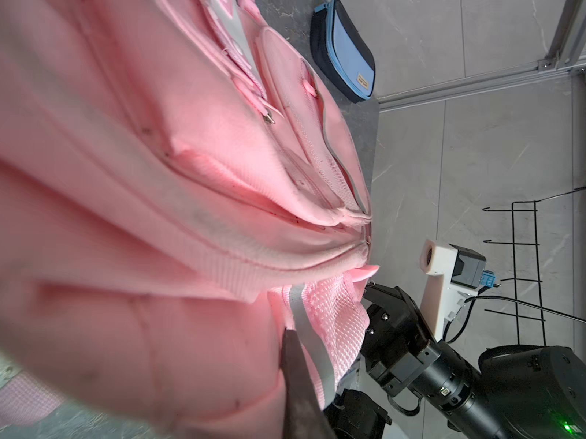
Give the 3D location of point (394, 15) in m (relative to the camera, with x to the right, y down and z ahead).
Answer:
(0.228, -0.434, 0.554)

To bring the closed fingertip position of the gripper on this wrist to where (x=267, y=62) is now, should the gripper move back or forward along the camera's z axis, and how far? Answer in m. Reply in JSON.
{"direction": "forward", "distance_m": 0.152}

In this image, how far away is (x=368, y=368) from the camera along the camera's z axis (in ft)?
0.840

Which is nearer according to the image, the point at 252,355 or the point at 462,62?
the point at 252,355

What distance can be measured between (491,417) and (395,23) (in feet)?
2.256

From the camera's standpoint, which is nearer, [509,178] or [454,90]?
[509,178]

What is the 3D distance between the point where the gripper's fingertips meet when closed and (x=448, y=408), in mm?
250

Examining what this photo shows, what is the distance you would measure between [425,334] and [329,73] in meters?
0.468

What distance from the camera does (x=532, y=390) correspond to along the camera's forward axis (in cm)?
21.0

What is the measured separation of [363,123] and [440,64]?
0.242 m

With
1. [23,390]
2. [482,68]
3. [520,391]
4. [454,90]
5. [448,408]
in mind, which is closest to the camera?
[23,390]

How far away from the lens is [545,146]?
2.062 feet

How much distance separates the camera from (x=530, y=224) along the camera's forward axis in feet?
2.023

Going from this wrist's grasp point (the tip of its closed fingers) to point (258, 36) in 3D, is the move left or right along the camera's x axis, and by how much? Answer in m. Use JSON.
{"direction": "left", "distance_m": 0.031}

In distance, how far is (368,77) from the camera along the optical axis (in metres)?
0.608

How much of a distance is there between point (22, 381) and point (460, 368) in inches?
14.61

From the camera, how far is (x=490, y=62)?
0.658m

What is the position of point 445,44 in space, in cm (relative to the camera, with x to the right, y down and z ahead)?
(37.8, -40.8, 61.9)

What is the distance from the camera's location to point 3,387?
0.171 metres

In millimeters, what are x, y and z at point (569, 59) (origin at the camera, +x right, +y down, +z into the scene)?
(652, -354, 606)

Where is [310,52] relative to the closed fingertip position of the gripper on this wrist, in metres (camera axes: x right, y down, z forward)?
(0.040, -0.354, 0.376)

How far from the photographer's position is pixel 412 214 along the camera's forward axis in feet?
2.556

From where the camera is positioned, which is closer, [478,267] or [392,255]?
[478,267]

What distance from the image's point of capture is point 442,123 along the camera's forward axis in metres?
0.767

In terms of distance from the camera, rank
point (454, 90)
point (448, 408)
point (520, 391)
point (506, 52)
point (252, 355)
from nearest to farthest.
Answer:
1. point (252, 355)
2. point (520, 391)
3. point (448, 408)
4. point (506, 52)
5. point (454, 90)

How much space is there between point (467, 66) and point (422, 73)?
10.6 centimetres

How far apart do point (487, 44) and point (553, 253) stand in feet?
1.577
